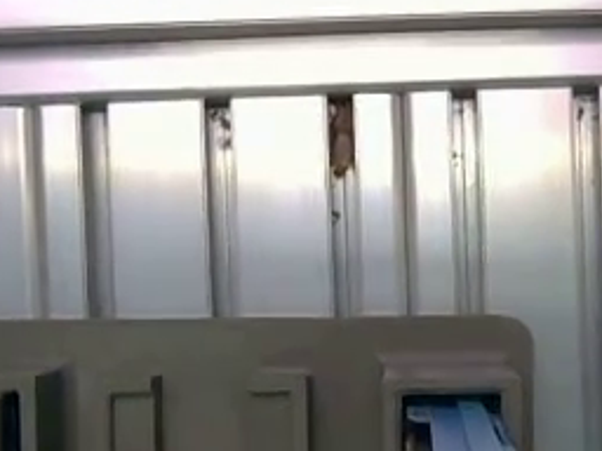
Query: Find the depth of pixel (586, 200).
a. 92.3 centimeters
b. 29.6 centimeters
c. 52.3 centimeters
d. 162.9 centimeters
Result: b.
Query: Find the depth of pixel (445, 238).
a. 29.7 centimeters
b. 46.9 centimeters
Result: a.
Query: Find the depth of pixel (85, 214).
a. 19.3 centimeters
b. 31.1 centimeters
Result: b.
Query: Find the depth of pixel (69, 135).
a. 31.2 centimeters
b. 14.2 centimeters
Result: a.
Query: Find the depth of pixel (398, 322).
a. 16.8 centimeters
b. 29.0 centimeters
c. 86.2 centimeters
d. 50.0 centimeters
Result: b.
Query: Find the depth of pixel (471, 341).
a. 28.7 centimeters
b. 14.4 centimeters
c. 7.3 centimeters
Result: a.
